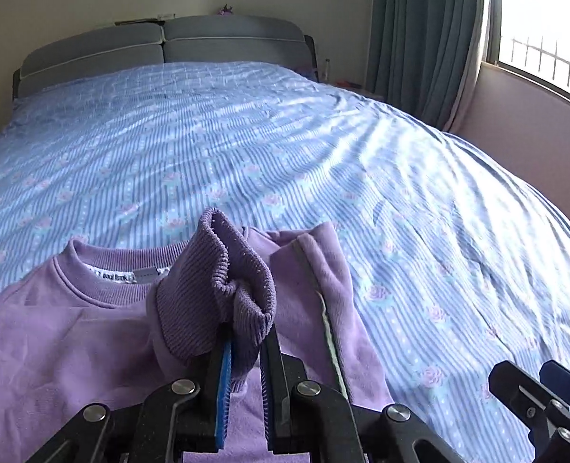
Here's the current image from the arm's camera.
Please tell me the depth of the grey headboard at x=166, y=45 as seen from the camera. 131.7 centimetres.
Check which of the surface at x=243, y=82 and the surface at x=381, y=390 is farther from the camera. It's the surface at x=243, y=82.
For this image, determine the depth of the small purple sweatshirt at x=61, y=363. Depth: 12.3 centimetres.
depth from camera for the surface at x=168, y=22 Maybe 133.2 centimetres.
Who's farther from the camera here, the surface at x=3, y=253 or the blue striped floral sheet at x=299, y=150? Looks like the blue striped floral sheet at x=299, y=150.
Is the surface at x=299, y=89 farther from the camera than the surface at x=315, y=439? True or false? True.
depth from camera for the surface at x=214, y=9 Depth: 149.1 centimetres.
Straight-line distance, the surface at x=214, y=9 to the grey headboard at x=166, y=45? Around 50.7 centimetres, point to point.
